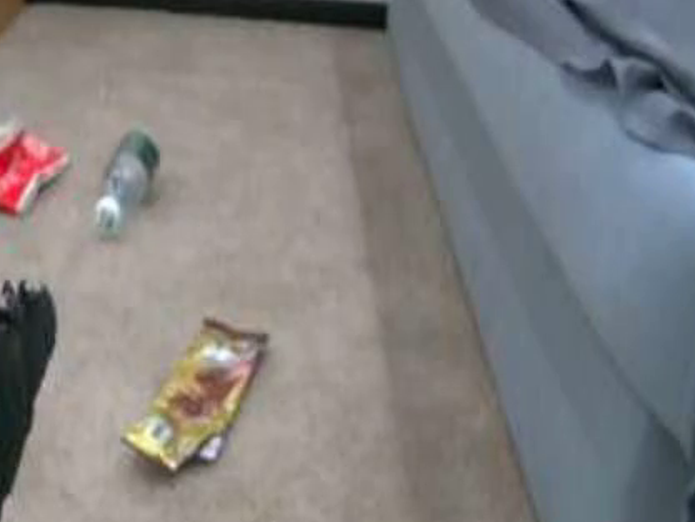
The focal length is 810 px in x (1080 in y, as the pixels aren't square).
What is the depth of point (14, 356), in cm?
10.6
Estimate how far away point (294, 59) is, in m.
1.677
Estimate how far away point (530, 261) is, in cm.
73.0
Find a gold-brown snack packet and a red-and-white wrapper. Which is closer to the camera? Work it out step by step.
Gold-brown snack packet: pixel (197, 391), depth ≈ 80.0 cm
Red-and-white wrapper: pixel (15, 170), depth ≈ 111.2 cm
Comparison: 80.0 < 111.2
Closer: gold-brown snack packet
